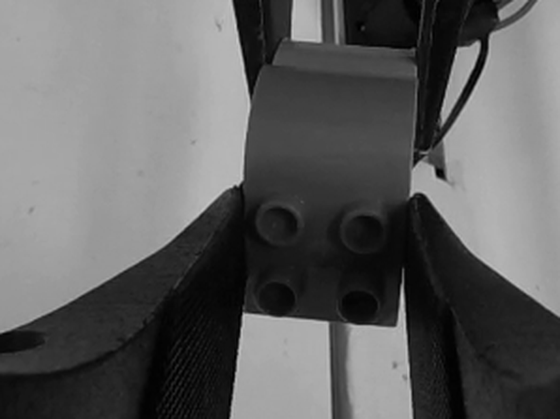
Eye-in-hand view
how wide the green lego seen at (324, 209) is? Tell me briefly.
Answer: Somewhere near 3.1 cm.
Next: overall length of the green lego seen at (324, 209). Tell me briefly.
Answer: around 5.9 cm
